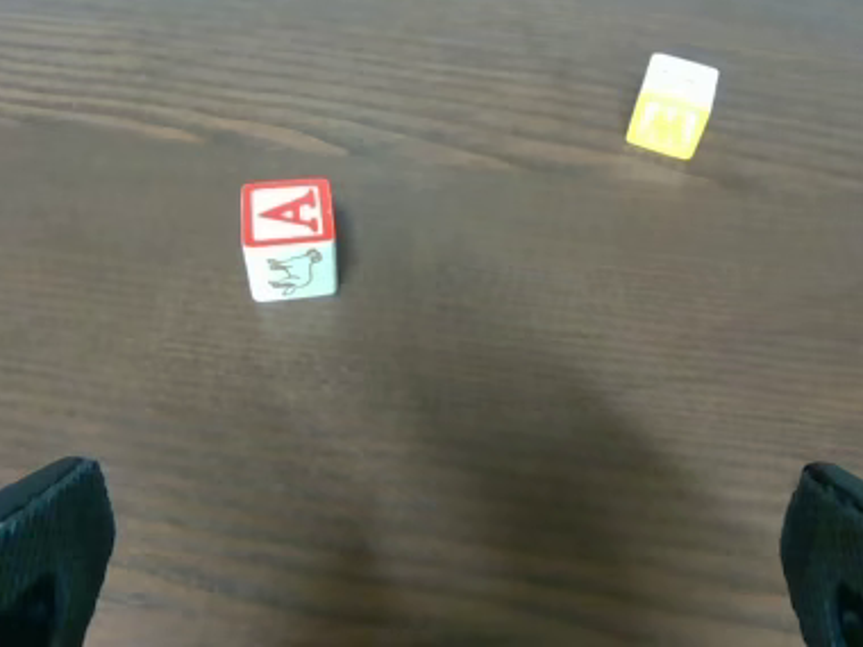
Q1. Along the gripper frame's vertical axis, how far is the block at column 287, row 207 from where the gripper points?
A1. 2.8 cm down.

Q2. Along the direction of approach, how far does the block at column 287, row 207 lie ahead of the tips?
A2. 15.8 cm.

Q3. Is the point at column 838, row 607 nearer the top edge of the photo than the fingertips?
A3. No.

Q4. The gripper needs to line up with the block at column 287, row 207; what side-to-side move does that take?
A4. 5.2 cm to the left.

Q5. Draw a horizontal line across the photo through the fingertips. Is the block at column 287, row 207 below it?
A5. No.

